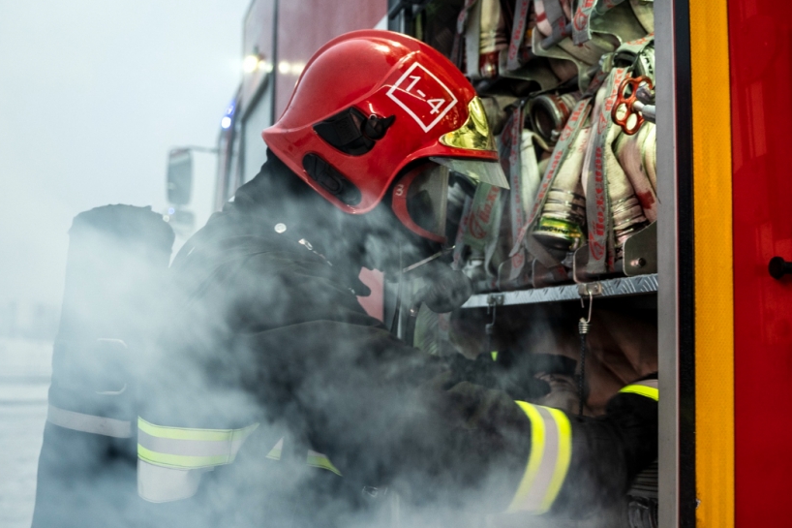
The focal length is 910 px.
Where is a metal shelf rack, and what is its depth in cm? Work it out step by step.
Position in the image: (567, 293)
Edges: (464, 303), (656, 282)
Apparent size = √((656 − 464)² + (303 − 282)²) = 193 px
Actual size ≈ 27.5 cm
Depth = focal length × actual size / apparent size = 910 × 27.5 / 193 = 129.7 cm
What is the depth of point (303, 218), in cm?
124.0
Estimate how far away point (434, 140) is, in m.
1.298
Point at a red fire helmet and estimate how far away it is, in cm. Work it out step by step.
Position in the image: (380, 121)
Edges: (263, 132), (486, 119)
Apparent size = √((486 − 263)² + (132 − 119)²) = 223 px
Actual size ≈ 31.5 cm
Depth = focal length × actual size / apparent size = 910 × 31.5 / 223 = 128.5 cm
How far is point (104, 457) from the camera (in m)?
1.186
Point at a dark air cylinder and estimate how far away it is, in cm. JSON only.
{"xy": [95, 405], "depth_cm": 115.7}
